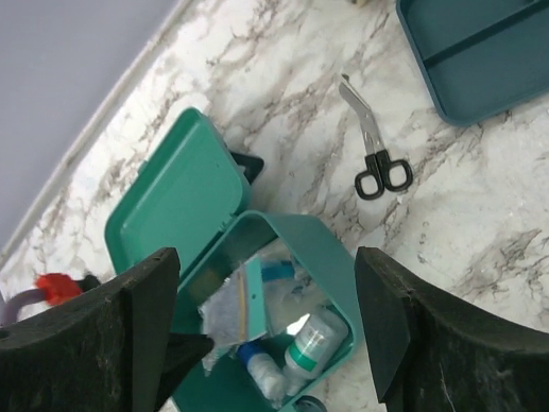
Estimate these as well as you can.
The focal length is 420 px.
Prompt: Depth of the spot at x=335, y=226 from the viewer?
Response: 47.6 cm

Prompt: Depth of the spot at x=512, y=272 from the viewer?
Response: 38.3 cm

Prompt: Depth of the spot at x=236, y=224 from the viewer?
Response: 39.6 cm

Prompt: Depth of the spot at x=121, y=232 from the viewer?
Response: 55.3 cm

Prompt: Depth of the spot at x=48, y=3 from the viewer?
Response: 52.0 cm

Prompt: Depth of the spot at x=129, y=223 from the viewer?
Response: 55.0 cm

